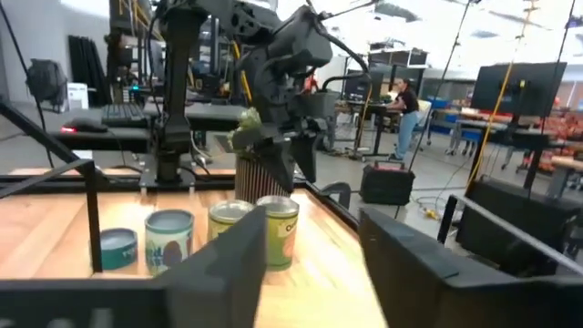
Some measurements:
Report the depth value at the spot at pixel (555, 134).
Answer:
Roughly 231.2 centimeters
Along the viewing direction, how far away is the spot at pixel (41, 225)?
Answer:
Roughly 49.8 centimeters
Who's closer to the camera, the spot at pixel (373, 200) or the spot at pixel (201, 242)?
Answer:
The spot at pixel (201, 242)
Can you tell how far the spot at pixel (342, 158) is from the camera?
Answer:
Roughly 456.2 centimeters
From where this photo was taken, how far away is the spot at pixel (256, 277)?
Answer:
Roughly 8.3 centimeters
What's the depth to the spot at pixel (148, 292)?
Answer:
Roughly 3.4 centimeters
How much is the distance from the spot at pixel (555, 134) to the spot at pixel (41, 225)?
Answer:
Roughly 313.2 centimeters
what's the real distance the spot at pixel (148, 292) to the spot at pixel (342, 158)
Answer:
Roughly 460.6 centimeters
